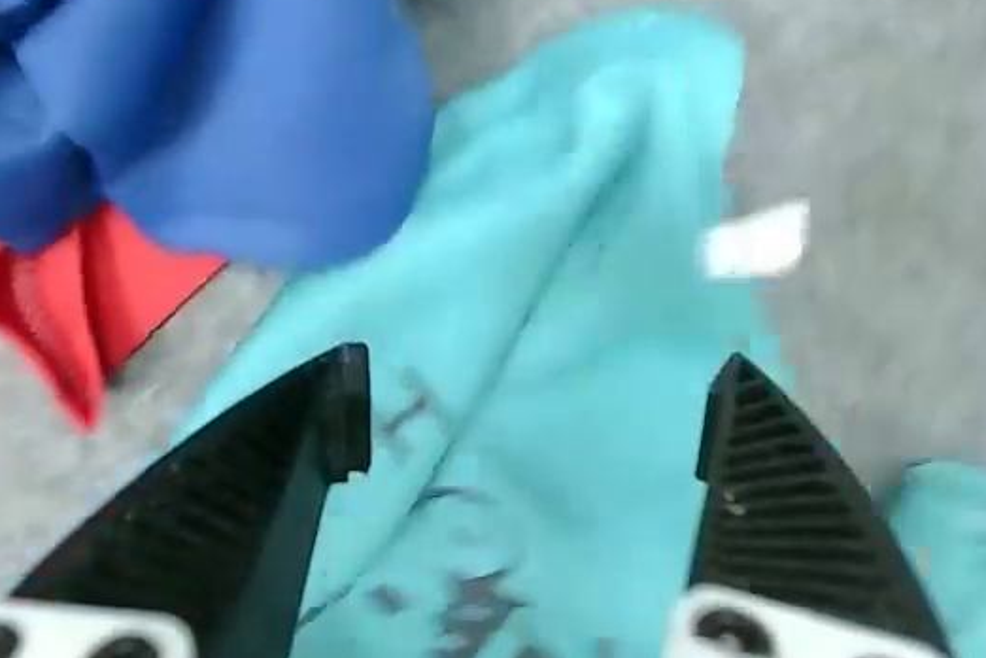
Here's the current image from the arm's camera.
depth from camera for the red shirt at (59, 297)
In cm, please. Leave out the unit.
18.6
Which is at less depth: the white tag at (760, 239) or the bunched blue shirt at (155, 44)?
bunched blue shirt
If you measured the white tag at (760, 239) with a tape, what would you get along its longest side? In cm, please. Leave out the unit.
2.6
